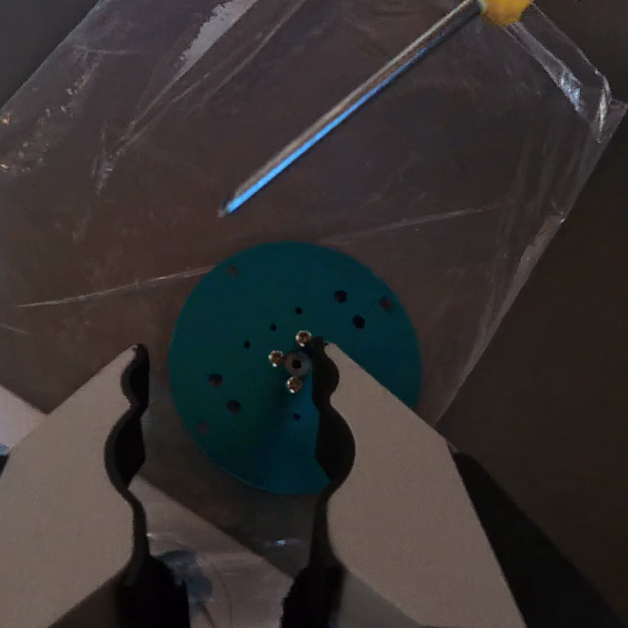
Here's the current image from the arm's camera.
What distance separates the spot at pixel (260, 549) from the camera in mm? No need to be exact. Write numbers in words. One hundred forty-two millimetres
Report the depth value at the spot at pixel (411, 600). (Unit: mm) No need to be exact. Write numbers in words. Sixty-five millimetres
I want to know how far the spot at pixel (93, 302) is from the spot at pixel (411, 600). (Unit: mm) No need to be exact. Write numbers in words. One hundred twenty-eight millimetres
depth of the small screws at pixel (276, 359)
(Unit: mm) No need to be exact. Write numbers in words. One hundred fifty-five millimetres
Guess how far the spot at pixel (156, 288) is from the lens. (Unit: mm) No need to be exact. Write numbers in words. One hundred fifty-eight millimetres
